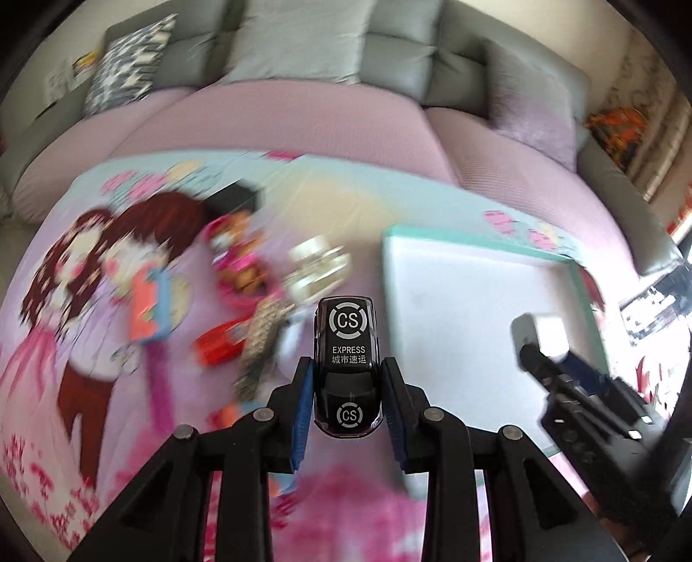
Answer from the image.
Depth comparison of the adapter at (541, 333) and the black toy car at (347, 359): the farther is the adapter.
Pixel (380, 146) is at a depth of 15.9 inches.
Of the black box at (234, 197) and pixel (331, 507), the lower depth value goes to pixel (331, 507).
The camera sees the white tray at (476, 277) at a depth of 10.4 inches.
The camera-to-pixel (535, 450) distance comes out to 2.1 inches.
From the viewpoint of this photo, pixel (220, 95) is 18.5 inches away.
